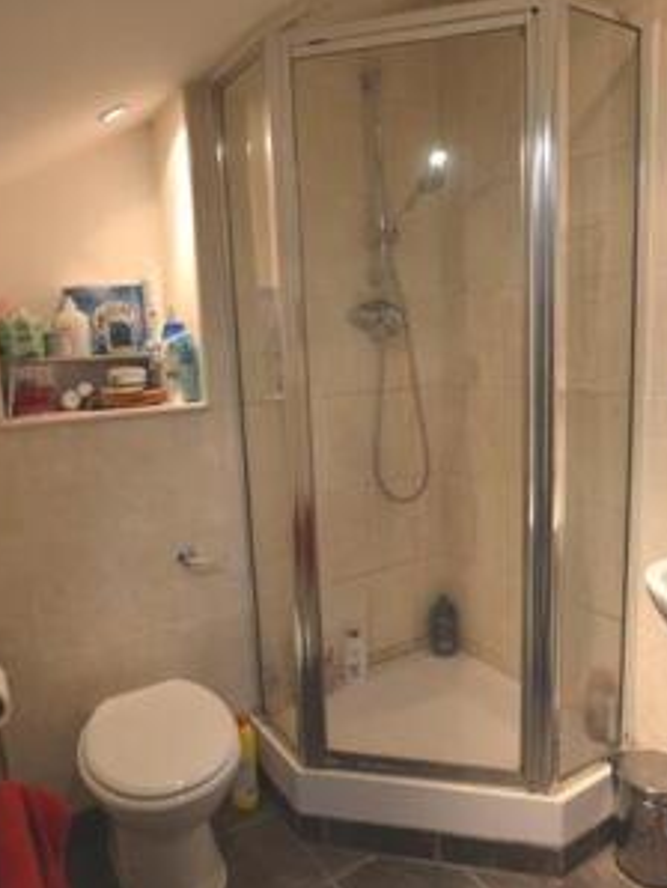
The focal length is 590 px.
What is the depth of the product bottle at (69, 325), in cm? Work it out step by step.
Opposite edges: (70, 295), (71, 357)
Physical span ~ 16.2 cm
Span in the image = sqrt((71 - 70)**2 + (357 - 295)**2) = 62 px
Depth = focal length * physical span / span in the image = 590 * 16.2 / 62 = 154.2 cm
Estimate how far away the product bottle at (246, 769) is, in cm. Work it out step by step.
Opposite edges: (246, 715), (246, 811)
Physical span ~ 28.1 cm
Span in the image = 811 - 715 = 96 px
Depth = focal length * physical span / span in the image = 590 * 28.1 / 96 = 172.7 cm
